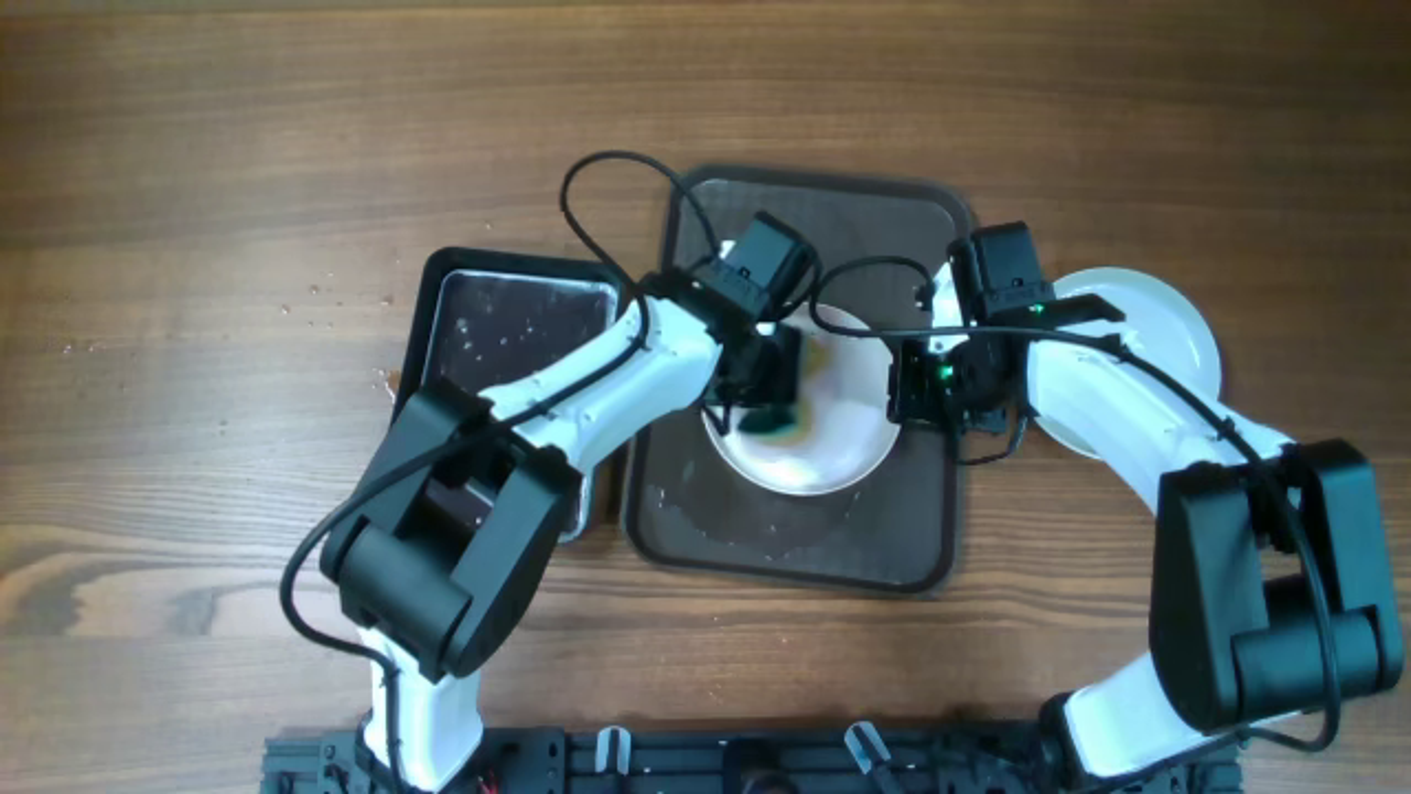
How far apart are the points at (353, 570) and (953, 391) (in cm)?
47.8
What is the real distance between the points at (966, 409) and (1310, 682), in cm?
36.2
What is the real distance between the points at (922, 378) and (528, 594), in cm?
42.1
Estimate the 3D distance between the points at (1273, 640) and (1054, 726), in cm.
28.7
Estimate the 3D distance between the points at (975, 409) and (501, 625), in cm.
43.2
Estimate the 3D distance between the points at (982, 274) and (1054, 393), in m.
0.147
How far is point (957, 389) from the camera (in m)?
0.781
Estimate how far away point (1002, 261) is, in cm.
72.0
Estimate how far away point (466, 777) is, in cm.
69.6
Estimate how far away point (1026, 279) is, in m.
0.718
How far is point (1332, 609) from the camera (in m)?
0.462
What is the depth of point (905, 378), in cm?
81.4
